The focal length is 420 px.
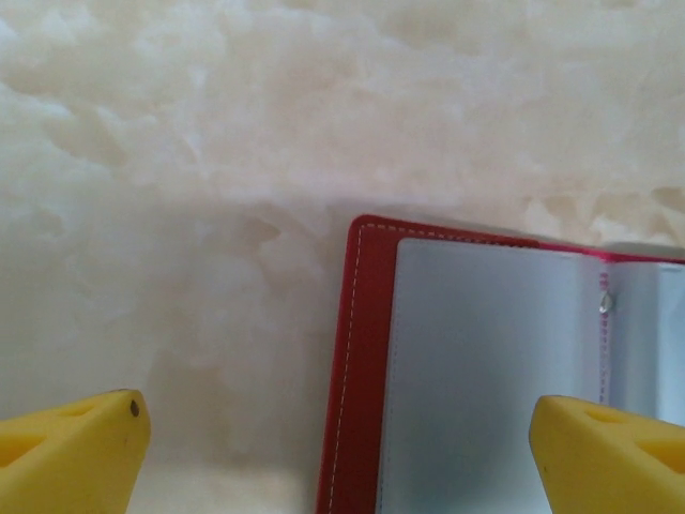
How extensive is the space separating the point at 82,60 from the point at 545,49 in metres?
0.156

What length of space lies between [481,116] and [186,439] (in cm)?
13.8

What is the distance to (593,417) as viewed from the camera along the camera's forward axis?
3.12 inches

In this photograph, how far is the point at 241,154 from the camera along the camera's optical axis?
136mm

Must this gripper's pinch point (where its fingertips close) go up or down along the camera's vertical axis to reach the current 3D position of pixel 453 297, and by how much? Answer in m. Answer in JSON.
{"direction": "up", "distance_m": 0.024}

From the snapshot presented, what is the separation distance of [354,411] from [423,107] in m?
0.098

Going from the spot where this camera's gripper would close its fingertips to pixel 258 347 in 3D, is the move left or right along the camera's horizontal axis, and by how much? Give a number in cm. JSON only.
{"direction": "left", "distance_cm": 2.4}

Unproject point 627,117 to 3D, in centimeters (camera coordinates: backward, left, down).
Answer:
(-13.8, -9.7, -4.8)

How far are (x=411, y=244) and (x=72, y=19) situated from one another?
0.137 metres

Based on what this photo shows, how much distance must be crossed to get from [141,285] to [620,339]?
14.6 centimetres

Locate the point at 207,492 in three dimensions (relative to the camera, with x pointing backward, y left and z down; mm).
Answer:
(-124, 38, 69)

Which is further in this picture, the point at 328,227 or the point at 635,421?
the point at 328,227

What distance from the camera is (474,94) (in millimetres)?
139

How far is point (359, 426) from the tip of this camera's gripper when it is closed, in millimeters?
31

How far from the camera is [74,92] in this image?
5.44 inches

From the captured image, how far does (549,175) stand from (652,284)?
4.4cm

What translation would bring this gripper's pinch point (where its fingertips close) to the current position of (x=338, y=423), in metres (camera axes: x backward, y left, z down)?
(-0.028, 0.000, 0.013)

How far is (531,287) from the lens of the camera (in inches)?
4.95

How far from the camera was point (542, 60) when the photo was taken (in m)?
0.140

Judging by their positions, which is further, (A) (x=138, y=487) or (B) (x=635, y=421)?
(A) (x=138, y=487)

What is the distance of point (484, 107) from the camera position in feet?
0.454

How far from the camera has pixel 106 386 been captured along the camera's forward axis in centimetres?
12.7

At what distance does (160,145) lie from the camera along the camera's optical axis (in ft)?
0.447

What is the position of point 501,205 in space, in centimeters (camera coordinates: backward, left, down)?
(-13.5, -5.3, -1.8)

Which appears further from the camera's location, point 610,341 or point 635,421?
point 610,341
